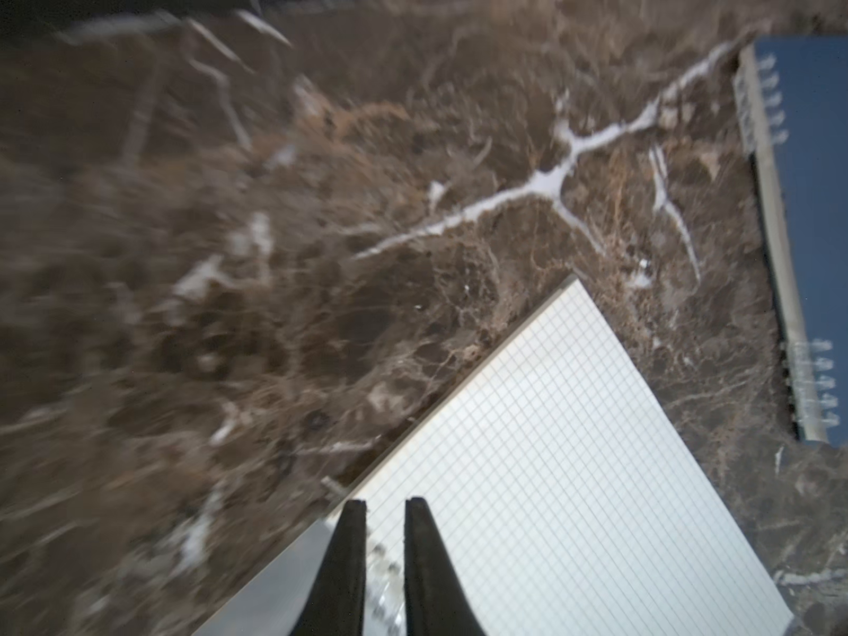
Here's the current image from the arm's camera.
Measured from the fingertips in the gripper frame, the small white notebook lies 4.0 inches right, 3.1 inches down and 1.8 inches forward.
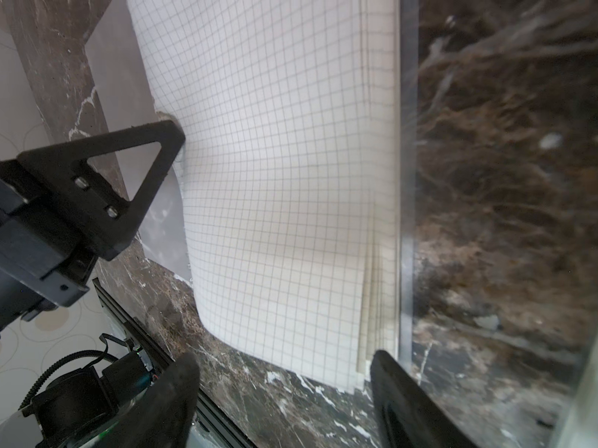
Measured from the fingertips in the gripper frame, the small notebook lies 0.2 inches left, 3.6 inches up and 2.6 inches forward.
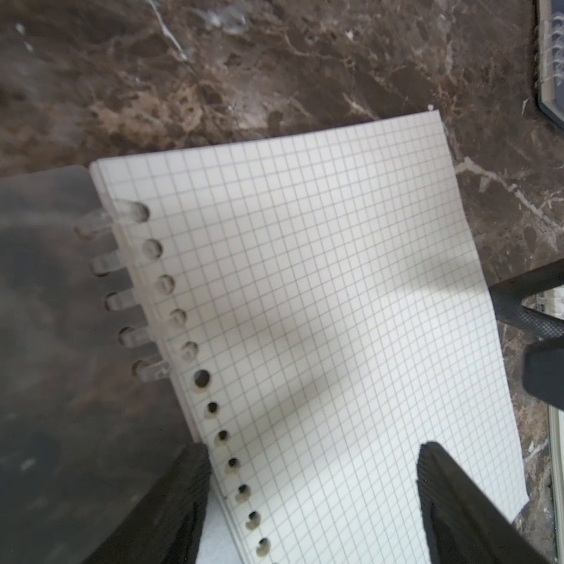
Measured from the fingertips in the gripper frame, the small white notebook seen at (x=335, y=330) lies 0.4 inches right, 0.6 inches up and 1.6 inches forward.
